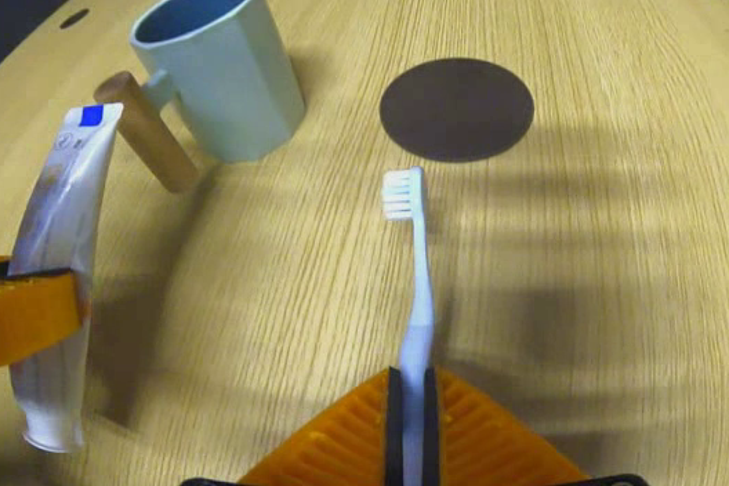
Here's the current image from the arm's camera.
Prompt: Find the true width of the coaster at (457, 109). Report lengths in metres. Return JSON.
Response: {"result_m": 0.087}

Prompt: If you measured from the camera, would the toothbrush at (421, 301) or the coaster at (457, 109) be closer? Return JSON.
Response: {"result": "toothbrush"}

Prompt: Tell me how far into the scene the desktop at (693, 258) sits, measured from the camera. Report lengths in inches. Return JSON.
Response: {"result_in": 6.8}

